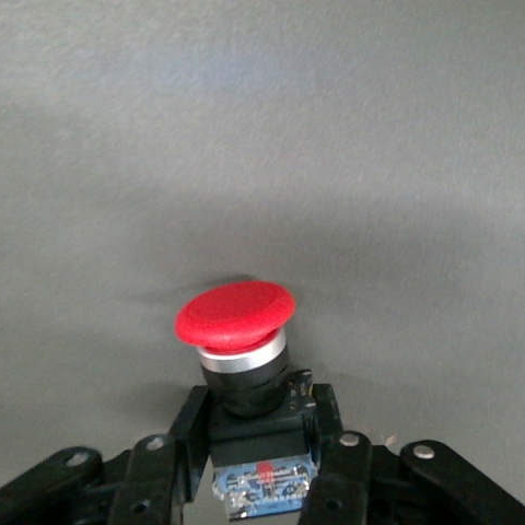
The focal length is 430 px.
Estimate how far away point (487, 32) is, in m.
0.138
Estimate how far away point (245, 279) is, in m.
0.157
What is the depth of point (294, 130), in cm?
14.4
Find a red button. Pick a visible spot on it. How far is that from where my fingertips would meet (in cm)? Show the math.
Where the fingertips would meet: pixel (263, 427), depth ≈ 16.4 cm
Red button: pixel (229, 319), depth ≈ 12.9 cm
Ahead = object depth - fingertip depth = 12.9 - 16.4 = -3.5 cm
Right of the fingertips ≈ -0.8 cm
Down from the fingertips ≈ -4.6 cm
Total distance = sqrt(ahead^2 + right^2 + down^2) = sqrt((-3.5)^2 + (-0.8)^2 + (-4.6)^2) = 5.8 cm
